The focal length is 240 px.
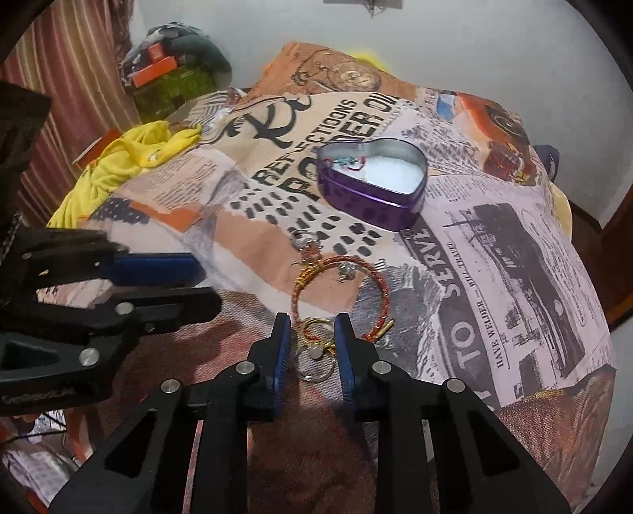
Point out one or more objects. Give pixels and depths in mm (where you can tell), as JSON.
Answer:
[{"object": "heart-shaped tin", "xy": [372, 186], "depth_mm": 162}, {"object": "ring", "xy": [307, 241]}, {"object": "bed", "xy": [514, 276], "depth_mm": 134}, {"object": "bangle", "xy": [340, 292]}]

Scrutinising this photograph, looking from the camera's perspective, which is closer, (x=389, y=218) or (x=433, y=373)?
(x=433, y=373)

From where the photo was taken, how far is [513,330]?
0.11 meters

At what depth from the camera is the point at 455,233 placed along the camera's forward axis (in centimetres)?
16.9

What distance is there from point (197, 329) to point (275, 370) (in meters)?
0.07

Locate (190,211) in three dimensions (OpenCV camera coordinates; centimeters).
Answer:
(-8.8, -3.7, 16.4)

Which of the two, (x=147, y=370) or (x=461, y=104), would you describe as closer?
(x=147, y=370)

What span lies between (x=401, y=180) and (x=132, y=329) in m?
0.20

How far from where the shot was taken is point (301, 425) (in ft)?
0.31

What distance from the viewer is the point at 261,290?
149 millimetres

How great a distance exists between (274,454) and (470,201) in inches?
9.72

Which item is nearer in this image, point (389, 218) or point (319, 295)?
point (319, 295)

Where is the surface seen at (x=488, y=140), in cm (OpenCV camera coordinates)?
(37.8, -25.3, 36.2)

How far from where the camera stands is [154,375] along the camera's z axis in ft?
0.33

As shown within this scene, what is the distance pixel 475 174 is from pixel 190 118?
3.506 feet

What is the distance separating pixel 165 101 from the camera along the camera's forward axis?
108.8cm

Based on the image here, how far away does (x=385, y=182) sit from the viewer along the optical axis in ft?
0.58

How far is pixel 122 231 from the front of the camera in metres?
0.15
